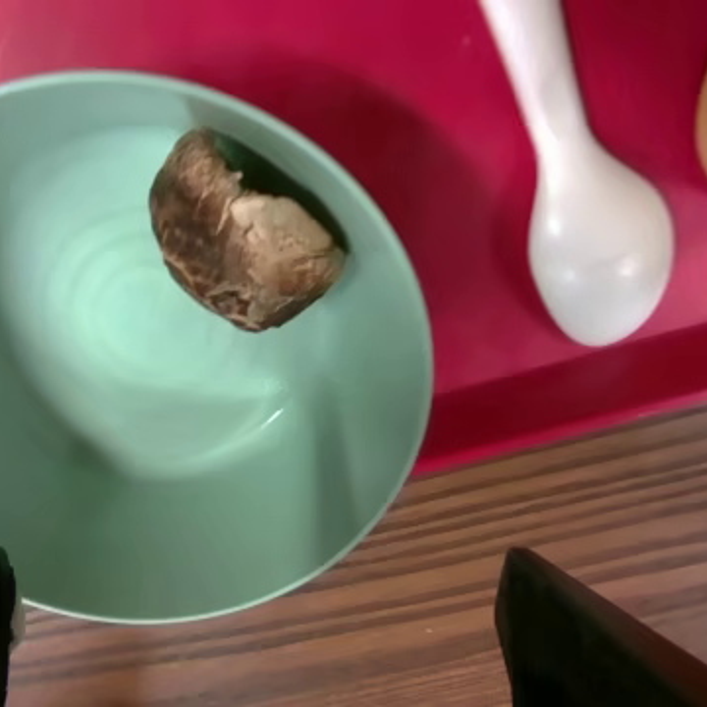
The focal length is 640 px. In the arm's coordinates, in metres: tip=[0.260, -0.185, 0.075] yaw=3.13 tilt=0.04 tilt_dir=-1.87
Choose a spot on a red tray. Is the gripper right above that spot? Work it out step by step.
Red tray: pixel (376, 71)
Going straight down, the gripper lands at: (255, 360)
Offset right in the picture ~ 0.026 m
Offset up in the picture ~ 0.070 m
Picture right, in the arm's axes = (cos(yaw), sin(yaw)) = (cos(3.13), sin(3.13)) = (-1.000, 0.012)
Picture up, in the arm's axes = (-sin(yaw), cos(yaw)) = (-0.012, -1.000)
Move = offset right * picture right + offset up * picture up = 0.026 * (-1.000, 0.012) + 0.070 * (-0.012, -1.000) = (-0.027, -0.070) m
Goal = tip + move = (0.260, -0.185) + (-0.027, -0.070) = (0.233, -0.255) m
Length of the move = sqrt((-0.027)**2 + (-0.070)**2) = 0.075 m
Lined up (within 0.02 m)? 0.075 >= 0.02, so no
